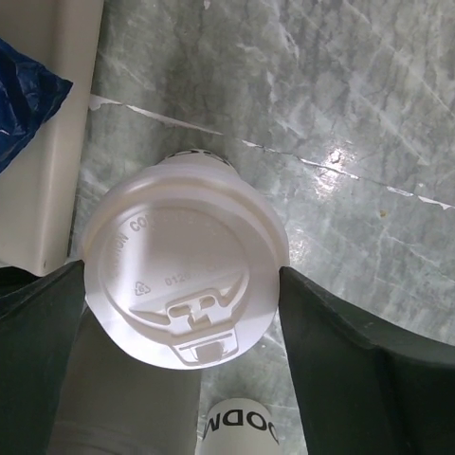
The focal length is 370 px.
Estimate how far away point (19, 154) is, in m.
0.226
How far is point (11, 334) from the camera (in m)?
0.090
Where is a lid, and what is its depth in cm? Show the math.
Pixel: (186, 248)
Opposite edges: (158, 365), (206, 165)
Apparent size = sqrt((206 - 158)^2 + (365 - 165)^2) = 206 px
Real size ≈ 8.4 cm
Depth = focal length * real size / apparent size = 370 * 8.4 / 206 = 15.1 cm
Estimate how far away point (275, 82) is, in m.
0.226
